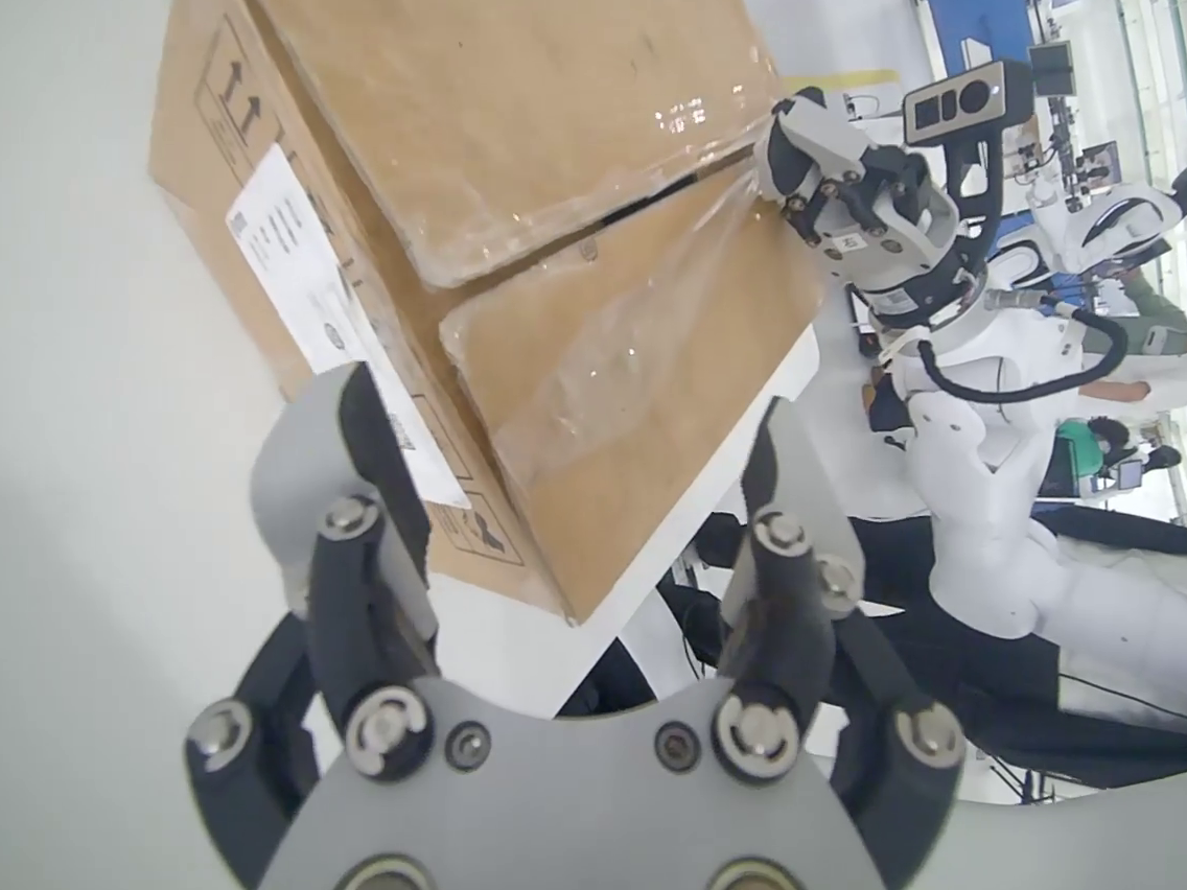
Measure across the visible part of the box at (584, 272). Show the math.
Actual size ≈ 35.8 cm
Opposite edges: (176, 210), (815, 308)
Apparent size = sqrt((815 - 176)^2 + (308 - 210)^2) = 646 px
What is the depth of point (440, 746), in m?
0.057
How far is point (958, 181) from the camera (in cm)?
29.2
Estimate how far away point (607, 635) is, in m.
0.407
